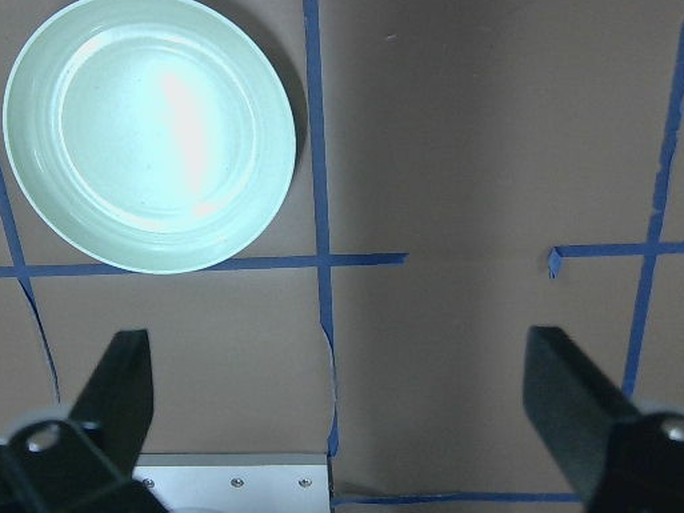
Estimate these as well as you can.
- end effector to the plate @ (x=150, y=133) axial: 28.0 centimeters
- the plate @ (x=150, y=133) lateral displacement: left by 11.6 centimeters
